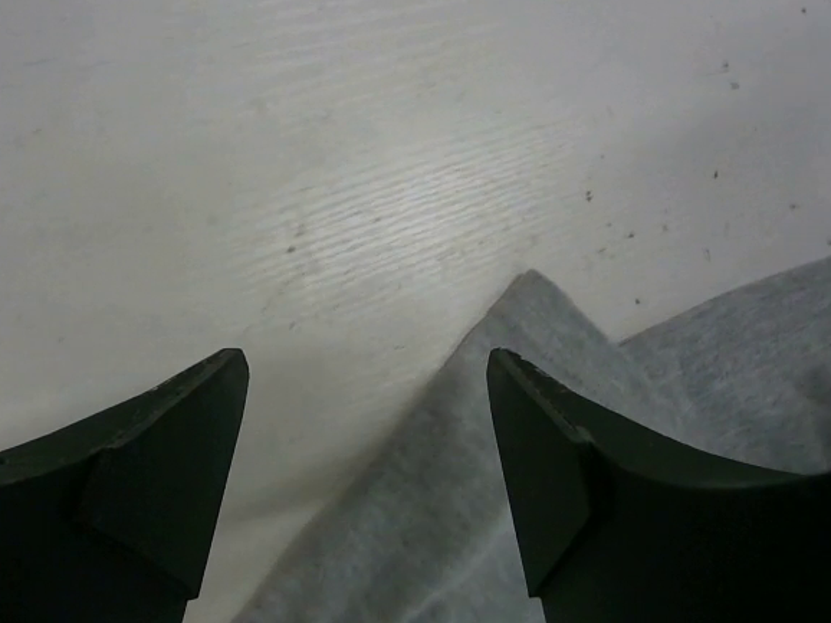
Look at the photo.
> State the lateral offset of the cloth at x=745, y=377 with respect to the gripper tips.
Right 0.14 meters.
